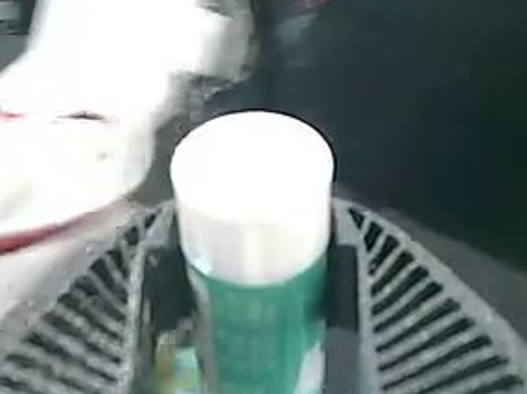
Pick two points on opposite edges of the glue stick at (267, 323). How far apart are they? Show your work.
Physical span ≈ 2.0 cm
Edge pixels: (196, 323), (325, 323)
Span in pixels = 325 − 196 = 129 px
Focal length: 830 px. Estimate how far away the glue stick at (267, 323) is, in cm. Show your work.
Depth = focal length × physical span ÷ span in pixels = 830 × 2.0 ÷ 129 = 12.9 cm
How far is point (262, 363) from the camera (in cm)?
12.5
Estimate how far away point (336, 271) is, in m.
0.123
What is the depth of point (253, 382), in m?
0.128
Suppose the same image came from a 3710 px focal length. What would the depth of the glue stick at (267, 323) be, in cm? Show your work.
Depth = focal length × physical span ÷ span in pixels = 3710 × 2.0 ÷ 129 = 57.5 cm
